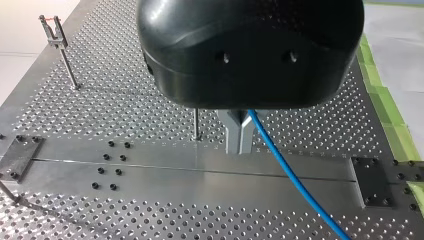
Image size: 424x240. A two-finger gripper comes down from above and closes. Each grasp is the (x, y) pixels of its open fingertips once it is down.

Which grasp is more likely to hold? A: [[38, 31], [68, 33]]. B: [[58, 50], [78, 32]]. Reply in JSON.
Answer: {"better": "A", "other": "misses"}

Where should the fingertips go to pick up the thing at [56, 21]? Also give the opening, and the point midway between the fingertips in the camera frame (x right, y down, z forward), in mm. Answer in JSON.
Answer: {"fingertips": [[39, 35], [67, 27]], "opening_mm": 51, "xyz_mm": [-309, -188, 583]}

